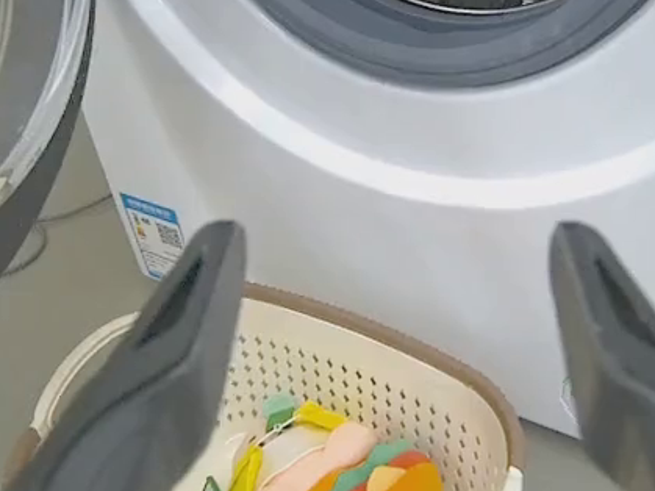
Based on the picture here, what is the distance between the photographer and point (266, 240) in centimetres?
64.9

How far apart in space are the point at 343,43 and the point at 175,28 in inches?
5.48

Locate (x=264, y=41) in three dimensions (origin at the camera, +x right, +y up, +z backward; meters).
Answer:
(-0.044, 0.144, -0.538)

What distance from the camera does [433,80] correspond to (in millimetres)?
481

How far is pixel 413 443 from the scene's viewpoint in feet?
1.934

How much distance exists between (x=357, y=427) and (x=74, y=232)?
0.510 m

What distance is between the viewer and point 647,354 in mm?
84

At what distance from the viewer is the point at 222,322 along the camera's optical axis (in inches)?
3.88

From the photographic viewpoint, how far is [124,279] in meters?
0.864

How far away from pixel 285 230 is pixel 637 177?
11.55 inches

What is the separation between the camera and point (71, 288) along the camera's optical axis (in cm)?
86.3

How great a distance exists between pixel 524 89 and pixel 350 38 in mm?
121

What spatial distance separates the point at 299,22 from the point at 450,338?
0.267 meters

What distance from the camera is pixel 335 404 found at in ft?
2.040

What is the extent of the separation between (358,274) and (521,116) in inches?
8.11

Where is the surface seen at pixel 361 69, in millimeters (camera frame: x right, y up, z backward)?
(23, 118, -506)

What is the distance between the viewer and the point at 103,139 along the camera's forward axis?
686 millimetres

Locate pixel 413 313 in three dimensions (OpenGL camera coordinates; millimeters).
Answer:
(68, -53, -612)
